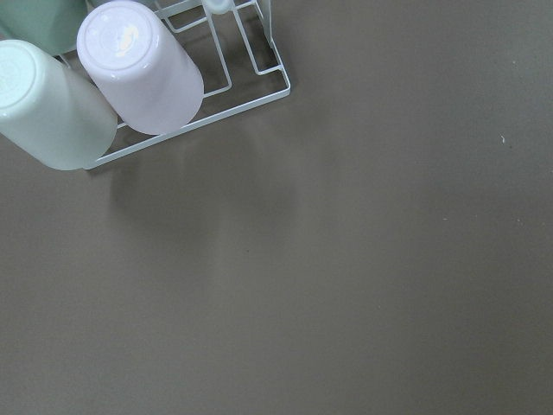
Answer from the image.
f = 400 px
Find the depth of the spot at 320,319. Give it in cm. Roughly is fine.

Depth: 39cm.

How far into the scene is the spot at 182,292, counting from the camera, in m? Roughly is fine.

The camera is 0.40m from the spot at 182,292.

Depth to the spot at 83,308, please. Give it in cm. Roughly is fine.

That's 40cm.

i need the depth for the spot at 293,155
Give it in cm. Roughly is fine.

It's roughly 41cm from the lens.

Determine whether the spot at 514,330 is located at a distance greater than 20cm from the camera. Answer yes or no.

Yes

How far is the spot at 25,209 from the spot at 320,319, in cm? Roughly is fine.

32cm or so.

